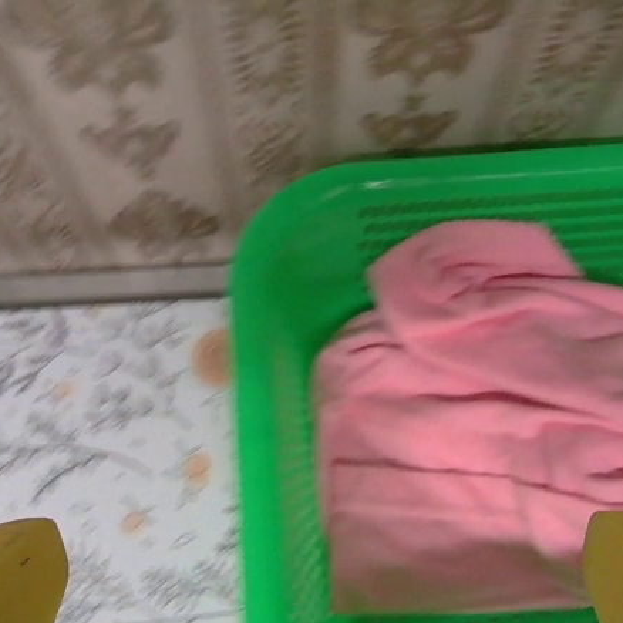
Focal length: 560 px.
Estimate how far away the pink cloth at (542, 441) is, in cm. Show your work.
Real size ~ 19.1 cm
Opposite edges: (539, 226), (546, 606)
Size in the image = sqrt((546 - 539)**2 + (606 - 226)**2) = 380 px
Depth = focal length * real size / size in the image = 560 * 19.1 / 380 = 28.1 cm
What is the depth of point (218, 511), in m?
0.294
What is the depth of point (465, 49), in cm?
24.9
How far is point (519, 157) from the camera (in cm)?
27.3
